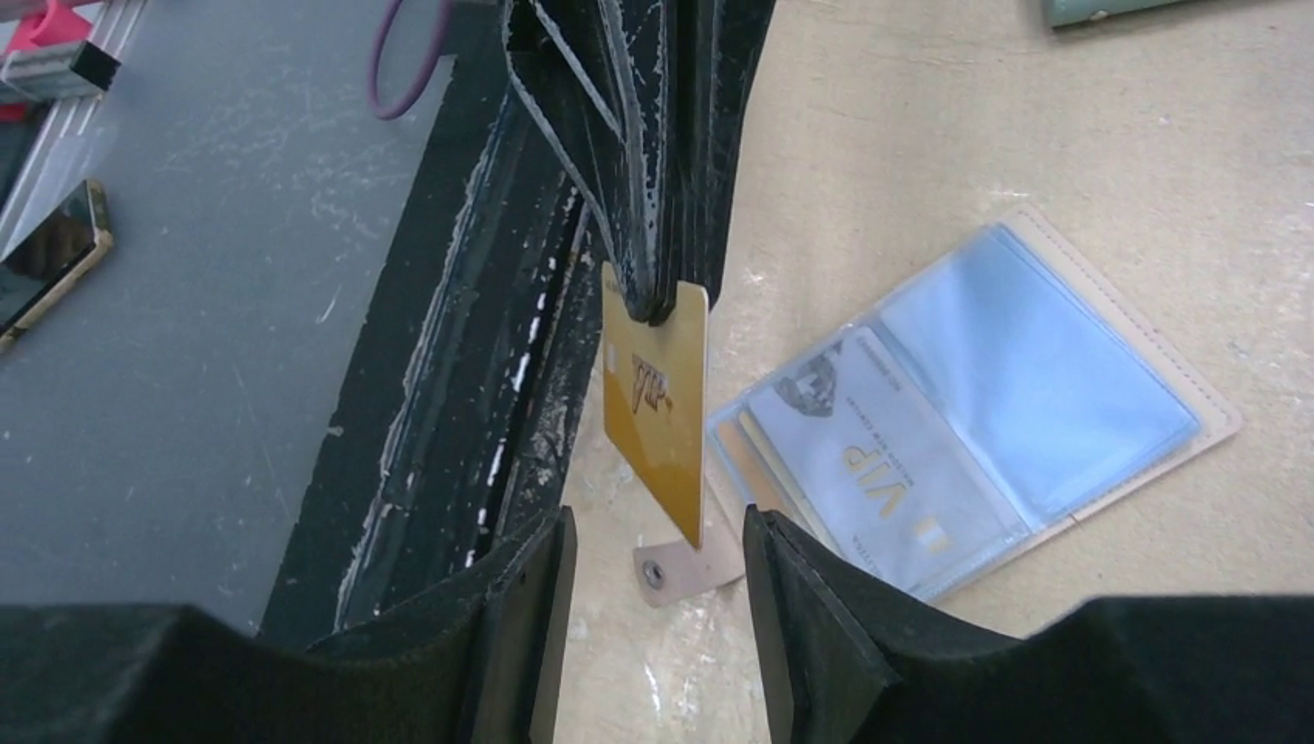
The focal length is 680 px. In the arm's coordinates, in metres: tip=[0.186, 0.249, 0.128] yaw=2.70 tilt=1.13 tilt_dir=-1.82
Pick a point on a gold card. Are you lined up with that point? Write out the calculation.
Gold card: pixel (654, 357)
Going straight down, the gripper lands at: (780, 579)
Gap right in the image: about 0.003 m
Gap up in the image: about 0.040 m
Image right, in the arm's axes = (cos(yaw), sin(yaw)) = (cos(2.70), sin(2.70)) = (-0.904, 0.427)
Image up, in the arm's axes = (-sin(yaw), cos(yaw)) = (-0.427, -0.904)
Move = gap right * image right + gap up * image up = 0.003 * (-0.904, 0.427) + 0.040 * (-0.427, -0.904) = (-0.020, -0.035) m
Target = tip + move = (0.186, 0.249) + (-0.020, -0.035) = (0.166, 0.214) m
Distance to move = sqrt((-0.020)^2 + (-0.035)^2) = 0.040 m
Lined up (within 0.02 m)? 0.040 >= 0.02, so no
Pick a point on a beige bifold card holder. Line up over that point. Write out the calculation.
Beige bifold card holder: pixel (997, 403)
Going straight down, the gripper lands at: (780, 579)
Gap right in the image: about 0.083 m
Gap up in the image: about 0.054 m
Image right, in the arm's axes = (cos(yaw), sin(yaw)) = (cos(2.70), sin(2.70)) = (-0.904, 0.427)
Image up, in the arm's axes = (-sin(yaw), cos(yaw)) = (-0.427, -0.904)
Move = gap right * image right + gap up * image up = 0.083 * (-0.904, 0.427) + 0.054 * (-0.427, -0.904) = (-0.098, -0.013) m
Target = tip + move = (0.186, 0.249) + (-0.098, -0.013) = (0.088, 0.236) m
Distance to move = sqrt((-0.098)^2 + (-0.013)^2) = 0.099 m
Lined up before moving (within 0.02 m)? 0.099 >= 0.02, so no
